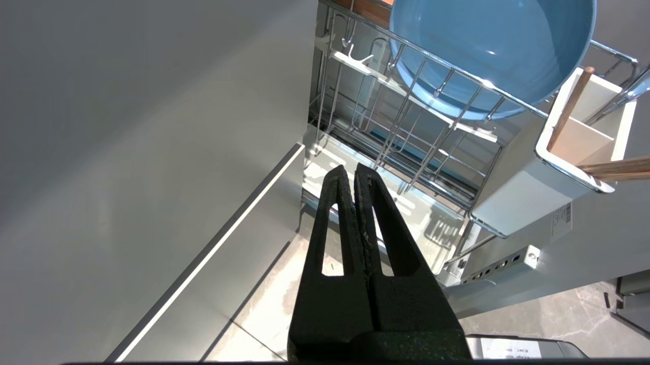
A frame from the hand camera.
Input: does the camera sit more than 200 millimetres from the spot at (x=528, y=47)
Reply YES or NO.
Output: YES
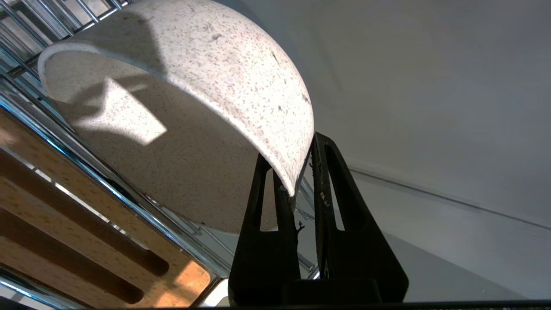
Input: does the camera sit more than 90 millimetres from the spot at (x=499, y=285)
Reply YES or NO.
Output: YES
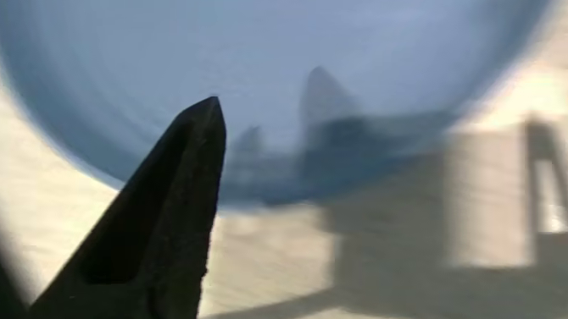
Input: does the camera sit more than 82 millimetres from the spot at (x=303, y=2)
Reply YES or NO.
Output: YES
